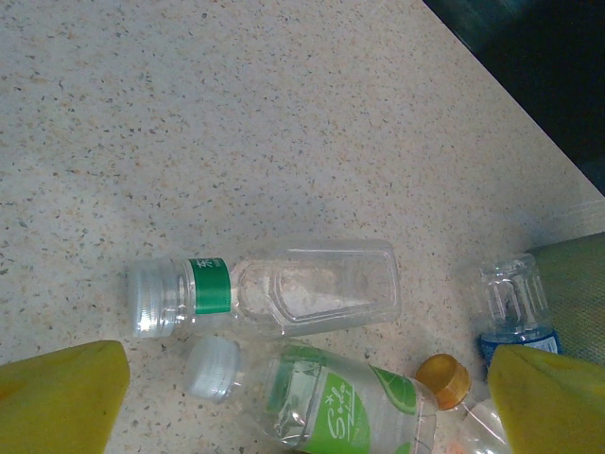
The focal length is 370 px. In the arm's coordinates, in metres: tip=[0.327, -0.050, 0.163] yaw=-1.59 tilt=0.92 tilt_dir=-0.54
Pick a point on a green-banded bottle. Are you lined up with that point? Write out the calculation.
Green-banded bottle: at (283, 295)
Going straight down, the gripper lands at: (166, 345)
Offset right in the picture ≈ 0.046 m
Offset up in the picture ≈ 0.028 m
Picture right, in the arm's axes = (cos(yaw), sin(yaw)) = (cos(-1.59), sin(-1.59)) = (-0.019, -1.000)
Picture up, in the arm's axes = (-sin(yaw), cos(yaw)) = (1.000, -0.019)
Move = offset right * picture right + offset up * picture up = 0.046 * (-0.019, -1.000) + 0.028 * (1.000, -0.019) = (0.027, -0.047) m
New position = tip + move = (0.327, -0.050) + (0.027, -0.047) = (0.354, -0.097) m
Distance to move = sqrt(0.027^2 + (-0.047)^2) = 0.054 m
Lined up (within 0.02 m)? 0.054 >= 0.02, so no
